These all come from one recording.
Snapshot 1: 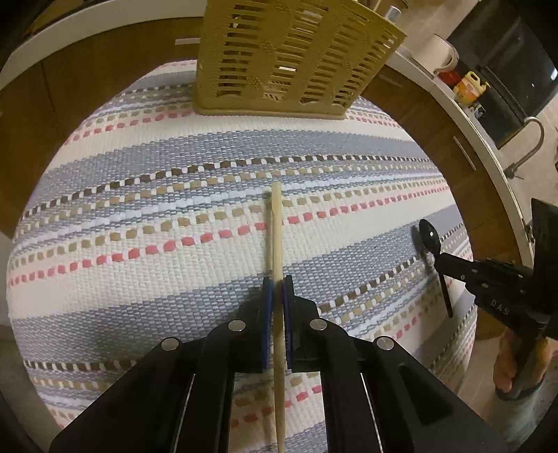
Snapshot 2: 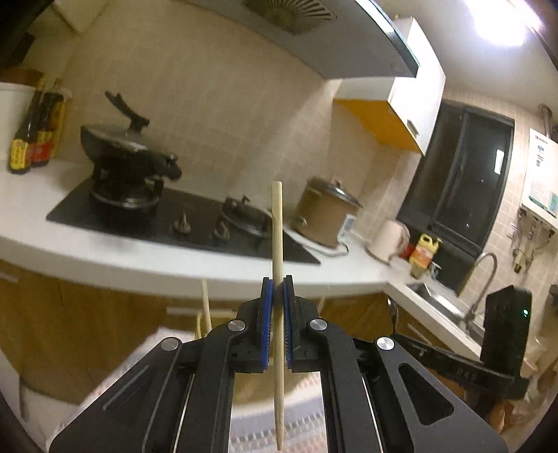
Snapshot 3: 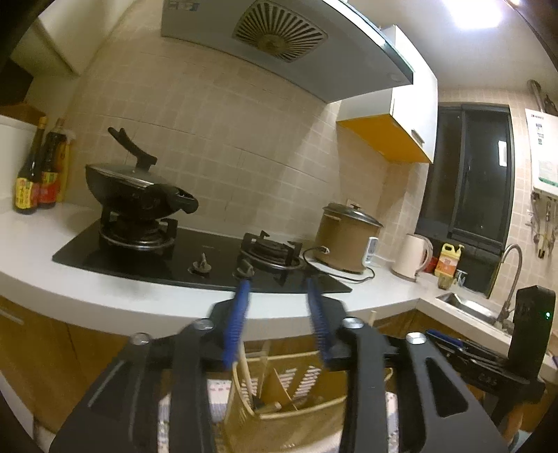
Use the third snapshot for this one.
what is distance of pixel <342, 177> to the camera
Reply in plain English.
Maybe 111.1 cm.
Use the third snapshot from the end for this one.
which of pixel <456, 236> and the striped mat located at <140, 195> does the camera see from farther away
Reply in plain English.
That would be pixel <456, 236>.
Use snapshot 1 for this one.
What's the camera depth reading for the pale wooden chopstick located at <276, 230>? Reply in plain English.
It's 14.6 cm away.
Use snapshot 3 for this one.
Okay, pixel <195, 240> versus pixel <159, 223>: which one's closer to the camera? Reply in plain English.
It looks like pixel <159, 223> is nearer.
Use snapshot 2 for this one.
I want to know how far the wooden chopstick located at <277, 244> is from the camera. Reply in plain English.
About 13.2 cm.
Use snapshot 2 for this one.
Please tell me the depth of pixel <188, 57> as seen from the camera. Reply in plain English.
I'd say 56.1 cm.
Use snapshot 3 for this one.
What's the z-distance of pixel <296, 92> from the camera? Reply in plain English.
I'd estimate 85.9 cm.
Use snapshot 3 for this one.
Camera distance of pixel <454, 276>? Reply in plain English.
Roughly 99.5 cm from the viewpoint.
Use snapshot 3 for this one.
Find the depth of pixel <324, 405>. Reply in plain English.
Approximately 14.0 cm.
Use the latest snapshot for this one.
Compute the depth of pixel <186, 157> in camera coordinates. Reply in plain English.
I'd estimate 73.1 cm.
